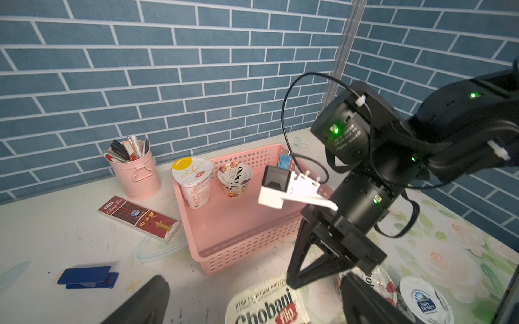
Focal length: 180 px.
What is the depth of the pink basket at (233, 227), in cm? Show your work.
Physical size: about 25.2 cm
Opposite edges: (224, 156), (255, 252)
Size in pixels = sqrt((255 - 224)^2 + (252 - 156)^2) = 101 px
Depth = focal length * physical size / size in pixels = 180 * 25.2 / 101 = 44.9 cm
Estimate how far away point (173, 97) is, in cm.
52.6
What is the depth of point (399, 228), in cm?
47.6
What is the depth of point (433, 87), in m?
0.544
